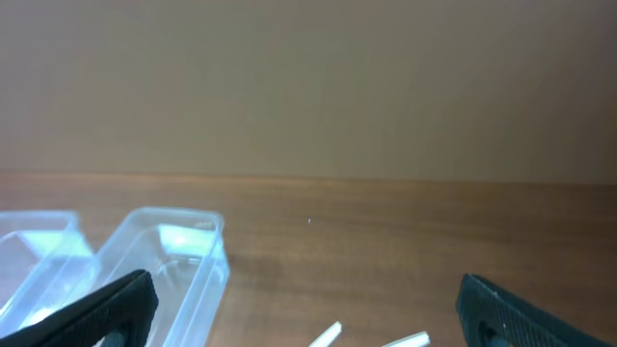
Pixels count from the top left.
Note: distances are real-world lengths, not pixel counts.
range pixel (237,52) to pixel (483,194)	18.3 inches
farthest of pixel (483,194) and pixel (307,300)	pixel (483,194)
camera range to pixel (585,144)	19.5 inches
depth at pixel (186,233)	16.5 inches
pixel (405,153) vs pixel (237,52) nearer camera	pixel (237,52)
